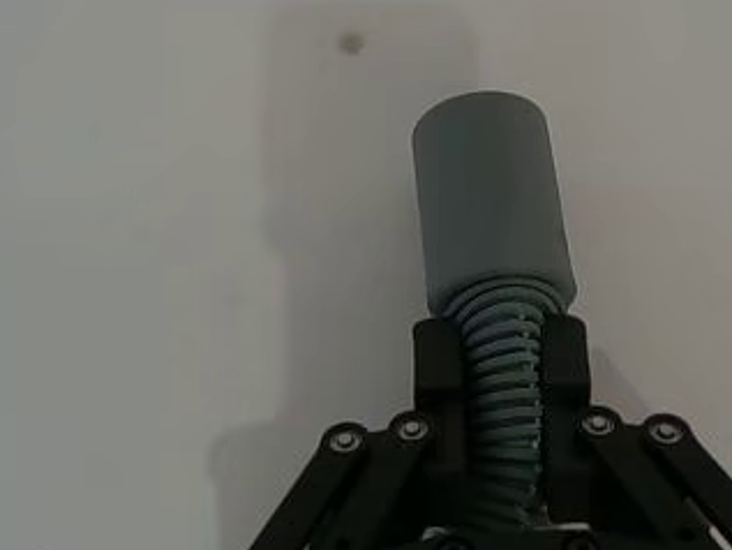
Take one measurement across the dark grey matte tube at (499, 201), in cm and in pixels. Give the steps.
True size ≈ 2.5 cm
Endpoints: (421, 209), (556, 196)
Size in pixels = √((556 − 421)² + (209 − 196)²) = 136 px
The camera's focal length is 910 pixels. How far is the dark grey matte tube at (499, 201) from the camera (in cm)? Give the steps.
Distance = focal length × true size / size in pixels = 910 × 2.5 / 136 = 16.7 cm
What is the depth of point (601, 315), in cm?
17.0
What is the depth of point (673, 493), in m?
0.14
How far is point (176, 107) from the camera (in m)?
0.18
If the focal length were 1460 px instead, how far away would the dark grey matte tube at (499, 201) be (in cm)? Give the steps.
Distance = focal length × true size / size in pixels = 1460 × 2.5 / 136 = 26.8 cm
